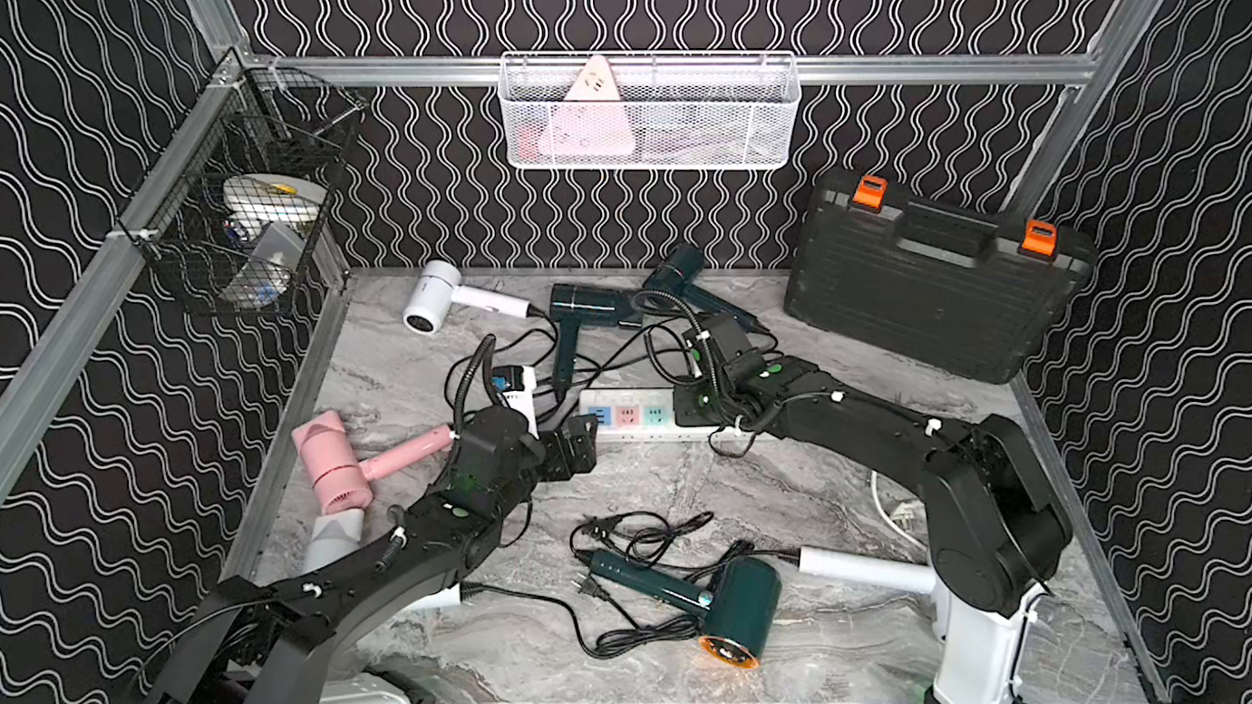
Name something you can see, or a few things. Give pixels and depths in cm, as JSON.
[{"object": "black plastic tool case", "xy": [971, 296], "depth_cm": 95.2}, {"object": "black cord front green dryer", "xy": [655, 535], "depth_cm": 87.8}, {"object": "green dryer in front", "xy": [738, 606], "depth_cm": 81.5}]
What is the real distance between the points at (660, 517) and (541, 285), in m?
0.483
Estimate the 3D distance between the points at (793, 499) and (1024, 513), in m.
0.447
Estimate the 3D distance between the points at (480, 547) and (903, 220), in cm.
69.7
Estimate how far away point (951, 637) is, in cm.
61.0
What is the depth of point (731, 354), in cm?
74.1
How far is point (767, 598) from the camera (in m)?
0.821
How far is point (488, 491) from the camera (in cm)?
67.0
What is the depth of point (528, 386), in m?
0.795
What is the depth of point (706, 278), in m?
1.230
